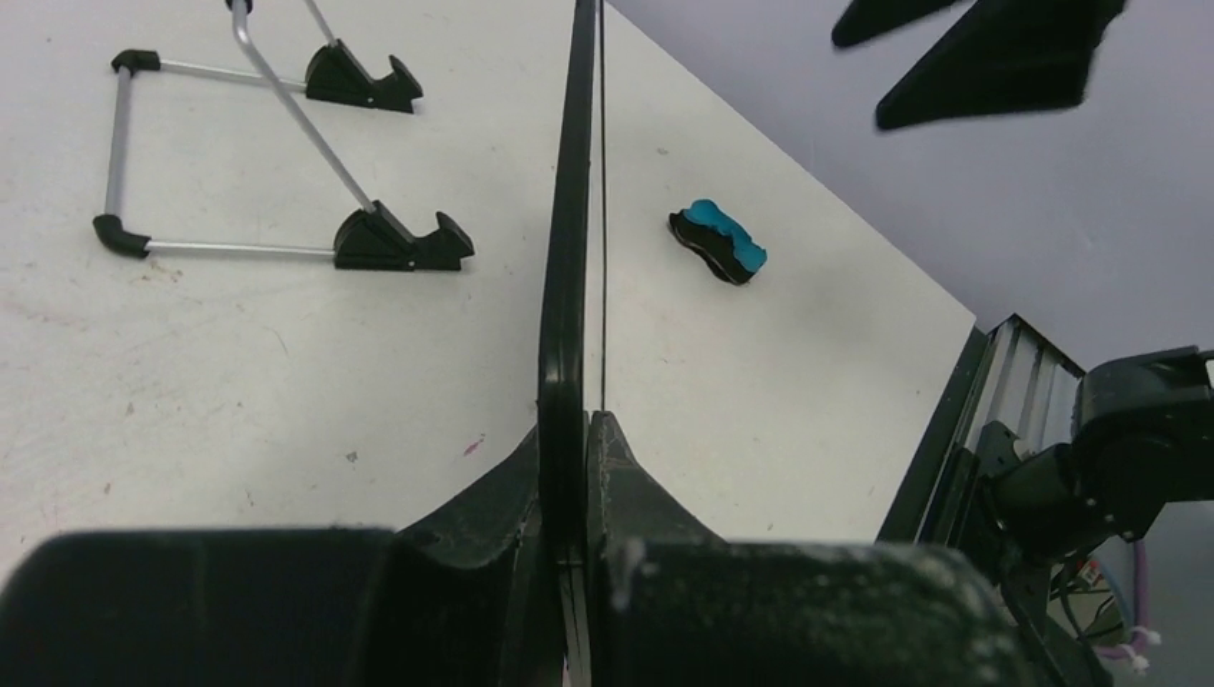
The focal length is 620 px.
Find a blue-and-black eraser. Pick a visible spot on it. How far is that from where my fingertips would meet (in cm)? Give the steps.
Where the fingertips would meet: pixel (582, 421), depth ≈ 14.9 cm
Blue-and-black eraser: pixel (706, 229), depth ≈ 46.7 cm
Ahead = object depth − fingertip depth = 46.7 − 14.9 = 31.8 cm
Right of the fingertips ≈ 8.3 cm
Down from the fingertips ≈ -10.8 cm
Total distance = √(ahead² + right² + down²) = √(31.8² + 8.3² + (-10.8)²) = 34.6 cm
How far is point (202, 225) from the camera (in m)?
0.311
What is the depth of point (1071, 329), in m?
0.625
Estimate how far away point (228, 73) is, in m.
0.377
